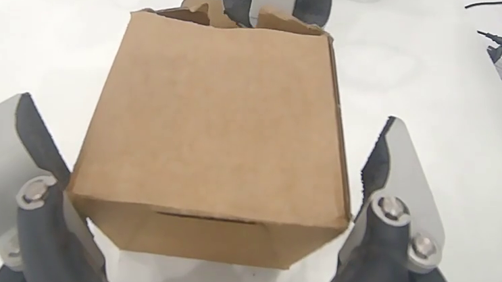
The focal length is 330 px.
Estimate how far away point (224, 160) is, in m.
0.095
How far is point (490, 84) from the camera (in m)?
0.228
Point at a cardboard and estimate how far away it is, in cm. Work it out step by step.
Location: (211, 150)
Edges: (94, 114), (342, 146)
Size in the image = √((342 − 94)² + (146 − 114)²) = 250 px
Actual size ≈ 7.9 cm
Depth = focal length × actual size / size in the image = 330 × 7.9 / 250 = 10.4 cm
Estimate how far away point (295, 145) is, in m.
0.099
